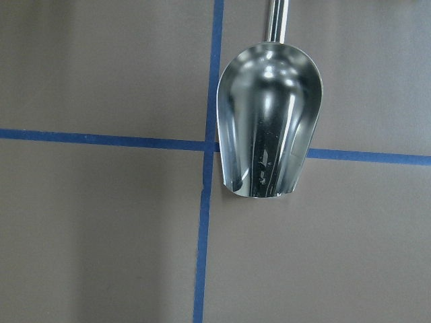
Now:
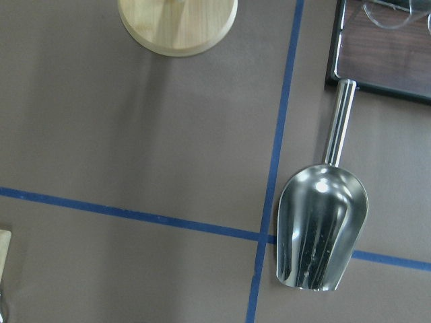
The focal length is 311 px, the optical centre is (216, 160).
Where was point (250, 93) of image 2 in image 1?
out of view
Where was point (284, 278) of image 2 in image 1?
[235, 188]
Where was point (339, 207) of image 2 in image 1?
[291, 96]
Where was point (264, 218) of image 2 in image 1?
[208, 124]
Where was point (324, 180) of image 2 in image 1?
[269, 65]
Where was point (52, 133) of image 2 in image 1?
out of view
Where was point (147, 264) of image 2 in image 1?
[79, 190]
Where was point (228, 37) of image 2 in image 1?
out of view
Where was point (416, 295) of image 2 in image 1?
[391, 192]
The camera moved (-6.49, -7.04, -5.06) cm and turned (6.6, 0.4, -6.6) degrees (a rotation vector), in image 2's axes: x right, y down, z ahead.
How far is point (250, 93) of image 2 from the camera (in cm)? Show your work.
Same point in image 1: out of view, so can't triangulate
Estimated depth ≈ 38.8 cm
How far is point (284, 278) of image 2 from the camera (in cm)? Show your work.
Same point in image 1: (235, 188)
Lens distortion: small
Corrected for the turn = (235, 188) rotated by (-6.6, -0.4, 6.6) degrees = (228, 226)
Disparity in x = 228 − 284 = -56 px
Pixels from centre = 228 − 216 = 12 px
Depth = (focal length × move right − pixels from centre × move ahead) ÷ disparity = (311 × (-6.49) − 12 × (-5.06)) ÷ (-56) = (-2018.39 − (-60.72)) ÷ (-56) = -1957.67 ÷ (-56) = 35.0 cm
